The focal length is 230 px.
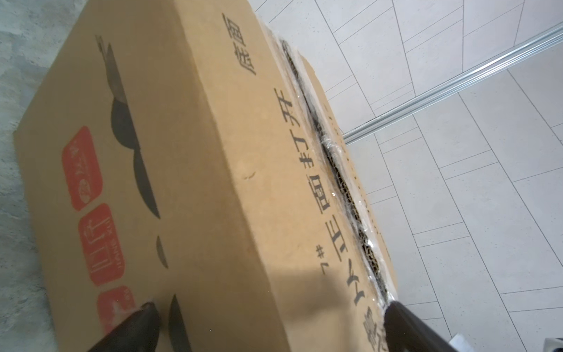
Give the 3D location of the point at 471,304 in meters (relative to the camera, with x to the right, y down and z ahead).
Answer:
(0.493, 0.312, 0.620)

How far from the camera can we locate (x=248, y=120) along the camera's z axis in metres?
0.097

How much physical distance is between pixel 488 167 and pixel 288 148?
0.802 m

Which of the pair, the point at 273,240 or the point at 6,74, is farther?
the point at 6,74

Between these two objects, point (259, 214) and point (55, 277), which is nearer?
point (259, 214)

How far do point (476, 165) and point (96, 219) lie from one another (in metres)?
0.872

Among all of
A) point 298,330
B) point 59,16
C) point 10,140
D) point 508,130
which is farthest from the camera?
point 508,130

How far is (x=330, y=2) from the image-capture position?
51.2 cm

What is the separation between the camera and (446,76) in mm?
750

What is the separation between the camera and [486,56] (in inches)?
27.65

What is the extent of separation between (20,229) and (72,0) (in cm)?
24.1

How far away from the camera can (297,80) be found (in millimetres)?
179

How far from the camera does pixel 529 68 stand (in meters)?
0.681

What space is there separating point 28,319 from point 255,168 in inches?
7.37

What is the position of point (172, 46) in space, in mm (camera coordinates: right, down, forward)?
(-41, -45, 86)

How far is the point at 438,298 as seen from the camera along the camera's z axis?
65.9 cm

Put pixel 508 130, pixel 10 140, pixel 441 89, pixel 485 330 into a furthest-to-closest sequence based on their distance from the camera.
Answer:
pixel 441 89, pixel 508 130, pixel 485 330, pixel 10 140

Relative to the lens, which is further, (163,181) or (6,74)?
(6,74)

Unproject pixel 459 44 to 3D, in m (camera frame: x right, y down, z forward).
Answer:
(0.475, -0.329, 0.651)

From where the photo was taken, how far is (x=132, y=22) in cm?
9.6

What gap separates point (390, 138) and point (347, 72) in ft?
0.998

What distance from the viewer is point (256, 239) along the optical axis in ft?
0.262
